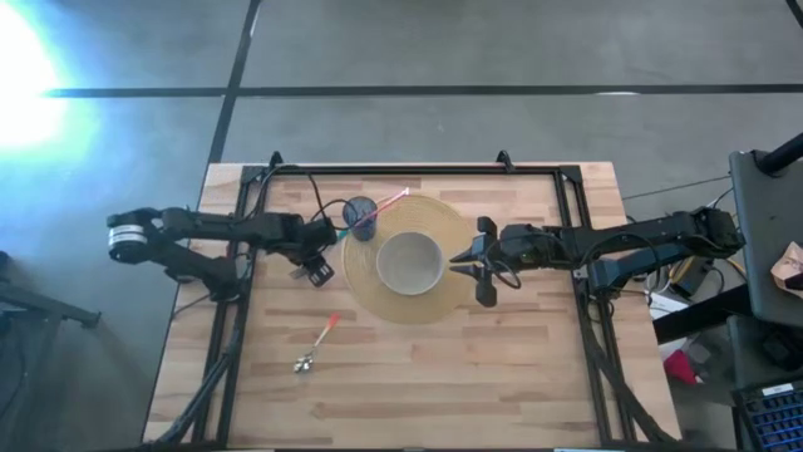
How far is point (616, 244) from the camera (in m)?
0.713
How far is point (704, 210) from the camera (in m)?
0.709
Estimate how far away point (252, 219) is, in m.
0.790
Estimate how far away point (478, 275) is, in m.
0.826
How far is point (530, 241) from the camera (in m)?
0.707
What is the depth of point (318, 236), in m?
0.865
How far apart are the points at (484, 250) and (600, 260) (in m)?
0.320
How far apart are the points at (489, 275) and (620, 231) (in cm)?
25.4
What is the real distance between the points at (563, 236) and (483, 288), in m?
0.181
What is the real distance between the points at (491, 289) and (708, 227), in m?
0.396
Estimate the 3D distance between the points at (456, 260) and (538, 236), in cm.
22.7
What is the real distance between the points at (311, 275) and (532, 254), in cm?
51.2
